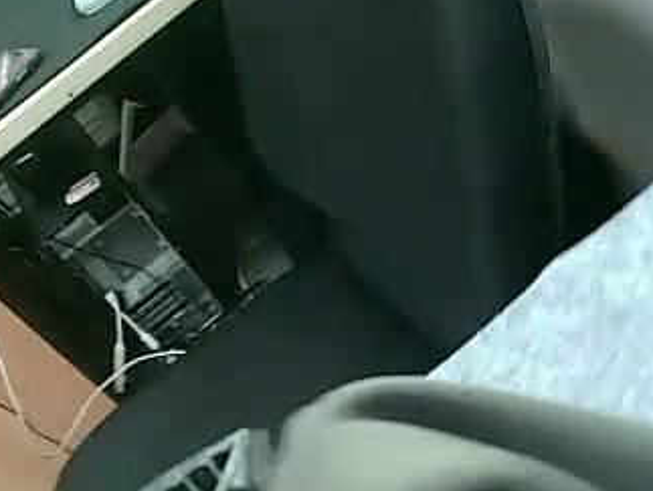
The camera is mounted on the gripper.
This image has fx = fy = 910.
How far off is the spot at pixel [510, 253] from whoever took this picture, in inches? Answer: The spot at pixel [510, 253] sits about 25.4 in away.
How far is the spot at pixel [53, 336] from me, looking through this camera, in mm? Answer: About 1467 mm.
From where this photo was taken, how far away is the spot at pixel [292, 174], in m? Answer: It's 0.941 m away.
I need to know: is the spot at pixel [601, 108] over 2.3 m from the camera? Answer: No
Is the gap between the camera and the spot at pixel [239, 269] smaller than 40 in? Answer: No
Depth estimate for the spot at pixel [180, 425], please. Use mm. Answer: About 1023 mm from the camera.
